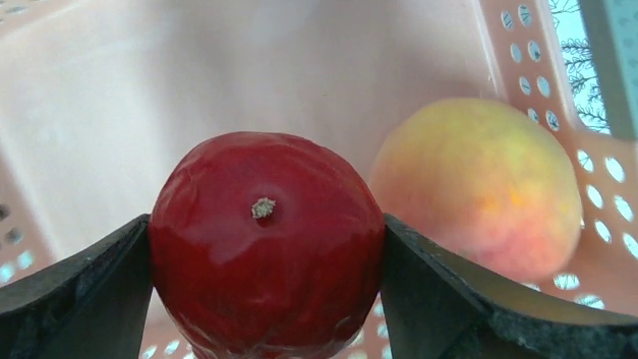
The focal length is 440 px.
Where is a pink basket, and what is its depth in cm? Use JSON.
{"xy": [136, 71], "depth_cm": 23.6}
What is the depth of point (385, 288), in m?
0.13
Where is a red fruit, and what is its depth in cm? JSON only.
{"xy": [268, 245], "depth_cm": 10.6}
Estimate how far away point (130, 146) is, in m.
0.25
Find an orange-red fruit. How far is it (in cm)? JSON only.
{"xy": [476, 187], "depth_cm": 15.2}
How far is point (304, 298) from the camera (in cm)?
10.7
